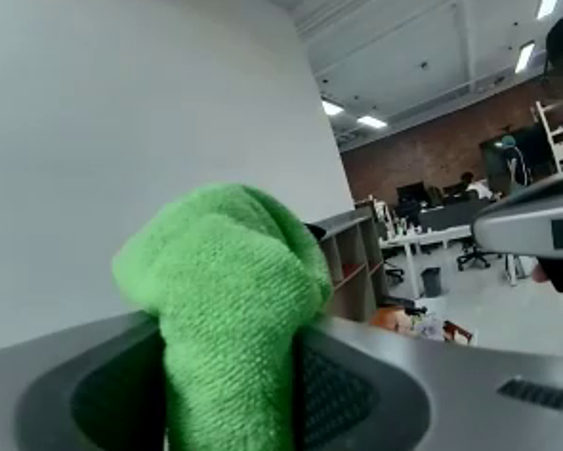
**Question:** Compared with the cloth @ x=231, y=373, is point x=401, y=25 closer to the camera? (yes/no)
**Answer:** no

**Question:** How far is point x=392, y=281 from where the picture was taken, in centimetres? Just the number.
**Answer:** 436.0

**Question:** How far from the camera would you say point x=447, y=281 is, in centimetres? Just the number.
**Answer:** 375.3

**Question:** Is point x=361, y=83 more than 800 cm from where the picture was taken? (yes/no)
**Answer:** no

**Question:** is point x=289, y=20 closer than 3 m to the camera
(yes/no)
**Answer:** yes

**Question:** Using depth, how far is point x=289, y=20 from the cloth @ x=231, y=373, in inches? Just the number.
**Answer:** 88.8

